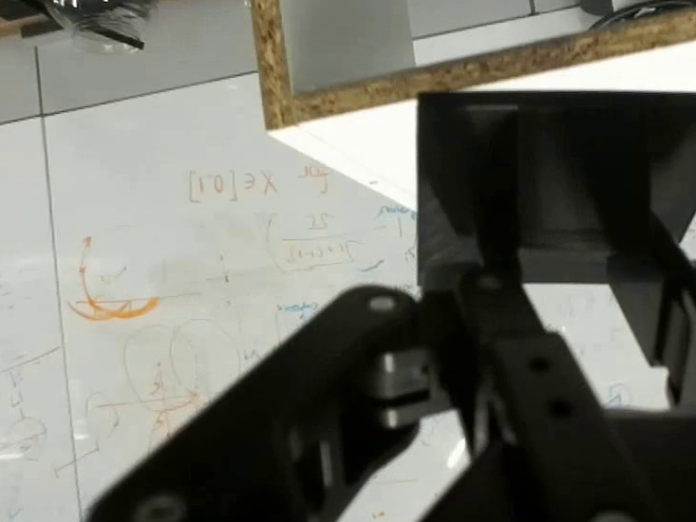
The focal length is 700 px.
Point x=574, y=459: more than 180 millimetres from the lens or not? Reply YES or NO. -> NO
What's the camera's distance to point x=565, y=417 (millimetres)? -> 84
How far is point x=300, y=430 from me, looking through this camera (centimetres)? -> 10.1
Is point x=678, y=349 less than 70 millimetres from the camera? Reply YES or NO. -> NO
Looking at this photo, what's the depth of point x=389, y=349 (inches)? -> 4.7
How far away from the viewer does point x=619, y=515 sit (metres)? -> 0.069
